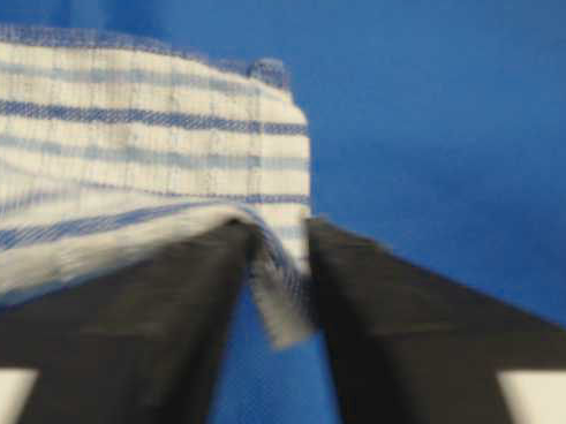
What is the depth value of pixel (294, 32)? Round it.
Maybe 0.25 metres.
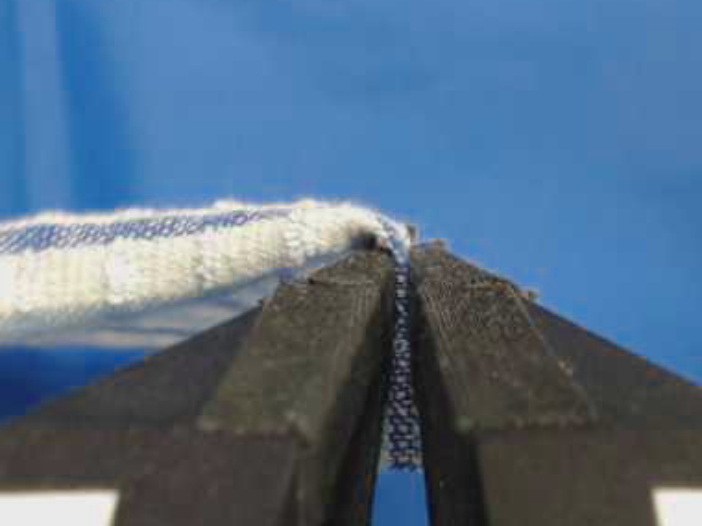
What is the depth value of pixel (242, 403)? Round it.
Maybe 0.10 metres.
